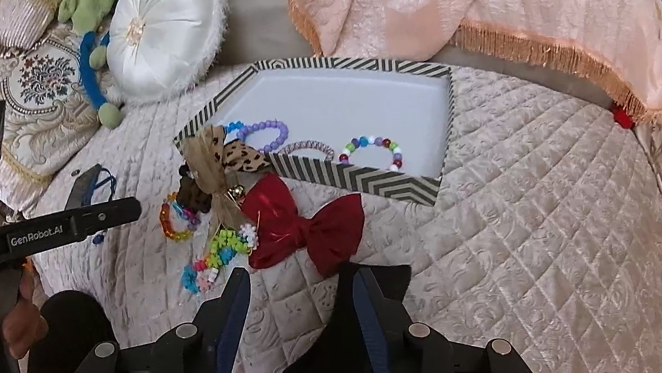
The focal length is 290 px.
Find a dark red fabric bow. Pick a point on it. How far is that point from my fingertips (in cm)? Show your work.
Where the fingertips would meet: at (299, 282), depth ≈ 12.9 cm
Dark red fabric bow: at (331, 235), depth ≈ 22.3 cm
Forward = object depth - fingertip depth = 22.3 - 12.9 = 9.4 cm
Right of the fingertips ≈ 2.6 cm
Down from the fingertips ≈ -1.1 cm
Straight-line distance = sqrt(forward^2 + right^2 + down^2) = sqrt(9.4^2 + 2.6^2 + (-1.1)^2) = 9.8 cm
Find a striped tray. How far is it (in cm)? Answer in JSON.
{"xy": [421, 189], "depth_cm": 22.6}
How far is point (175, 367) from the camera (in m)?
0.060
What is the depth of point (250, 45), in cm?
60.4
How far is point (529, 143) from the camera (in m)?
0.254
